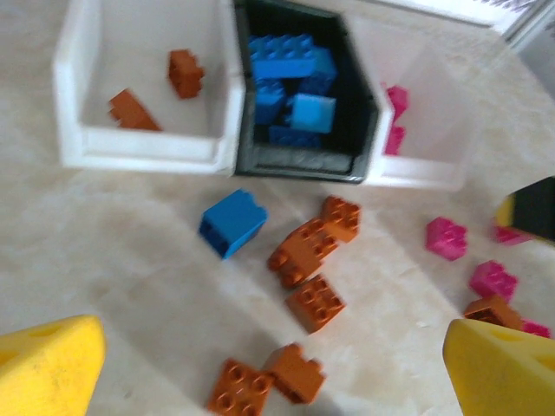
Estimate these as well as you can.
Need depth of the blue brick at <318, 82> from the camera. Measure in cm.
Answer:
33.7
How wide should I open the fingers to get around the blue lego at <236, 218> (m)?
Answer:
0.046
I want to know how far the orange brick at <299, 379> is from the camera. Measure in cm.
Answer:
20.8
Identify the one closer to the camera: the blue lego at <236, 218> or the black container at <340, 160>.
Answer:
blue lego
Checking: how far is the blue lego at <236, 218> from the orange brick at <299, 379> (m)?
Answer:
0.114
